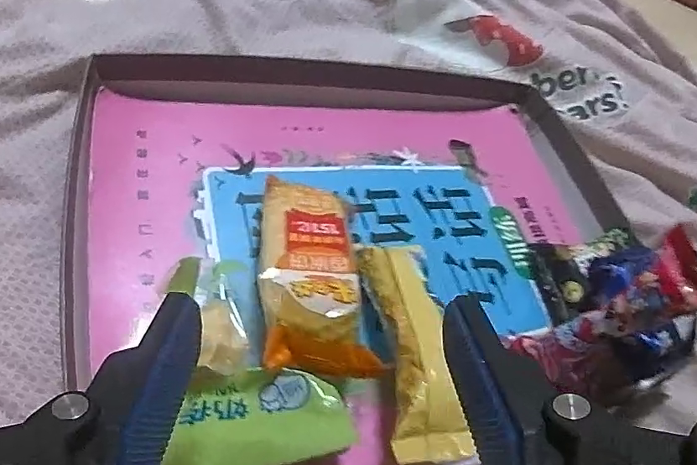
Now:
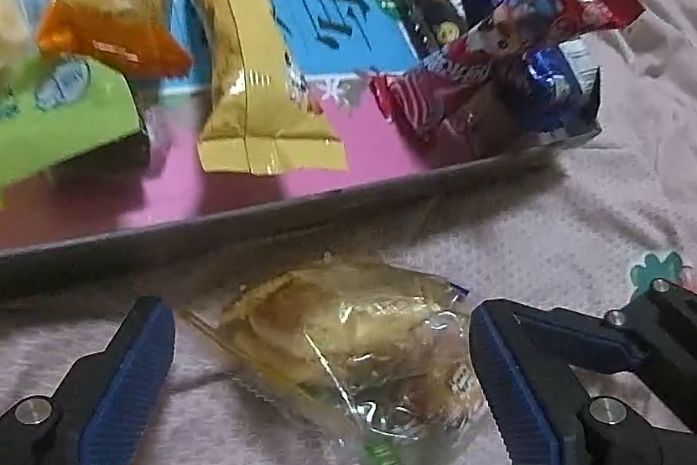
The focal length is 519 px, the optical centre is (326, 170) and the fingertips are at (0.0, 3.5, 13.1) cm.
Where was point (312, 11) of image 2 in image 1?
[461, 284]
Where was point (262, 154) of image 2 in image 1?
[438, 446]
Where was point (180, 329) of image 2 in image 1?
out of view
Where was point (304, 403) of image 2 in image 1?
out of view
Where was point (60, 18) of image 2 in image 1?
[279, 337]
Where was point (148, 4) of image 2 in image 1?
[349, 325]
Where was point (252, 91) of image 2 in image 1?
[431, 396]
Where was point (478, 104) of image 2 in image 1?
[598, 360]
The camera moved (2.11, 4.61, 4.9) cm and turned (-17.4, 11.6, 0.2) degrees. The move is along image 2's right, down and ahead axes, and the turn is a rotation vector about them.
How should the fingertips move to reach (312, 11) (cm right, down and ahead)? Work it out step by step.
Match in image 1: (461, 284)
Lens distortion: too large to triangulate
Depth by eye ~ 21.6 cm
Right of the camera ~ -0.6 cm
Down from the camera ~ -6.9 cm
From the fingertips = (right, down, depth) - fingertips = (-0.6, -6.9, 21.6) - (0.0, 3.5, 13.1) = (-0.6, -10.4, 8.5) cm
Between the fingers? no
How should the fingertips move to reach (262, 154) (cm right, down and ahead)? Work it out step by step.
Match in image 1: (438, 446)
Lens distortion: too large to triangulate
Depth by eye ~ 13.5 cm
Right of the camera = (x - centre x) * depth / focal length = (262 - 326) * 13.5 / 519 = -1.7 cm
Down from the camera = (y - centre y) * depth / focal length = (154 - 170) * 13.5 / 519 = -0.4 cm
From the fingertips = (right, down, depth) - fingertips = (-1.7, -0.4, 13.5) - (0.0, 3.5, 13.1) = (-1.7, -3.9, 0.4) cm
Between the fingers? no
